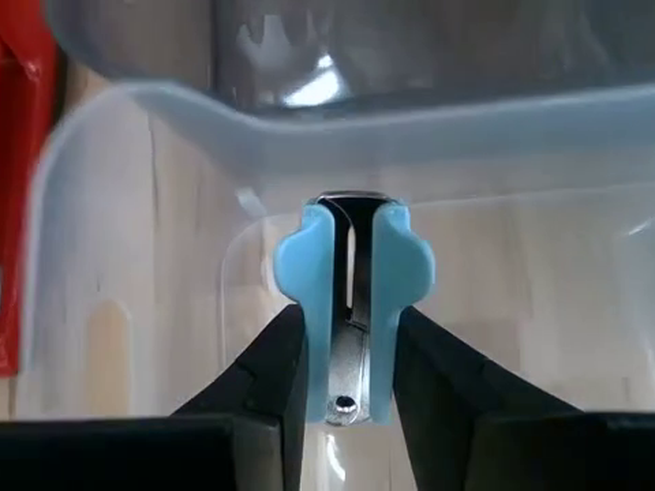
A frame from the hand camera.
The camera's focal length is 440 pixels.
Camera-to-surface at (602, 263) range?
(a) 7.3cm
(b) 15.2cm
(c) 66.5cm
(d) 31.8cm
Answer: b
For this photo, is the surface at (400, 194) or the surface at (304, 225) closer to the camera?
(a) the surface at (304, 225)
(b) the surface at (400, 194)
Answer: a
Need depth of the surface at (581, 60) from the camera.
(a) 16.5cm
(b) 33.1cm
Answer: a
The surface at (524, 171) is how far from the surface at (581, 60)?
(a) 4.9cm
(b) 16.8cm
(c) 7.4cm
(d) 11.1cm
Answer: a
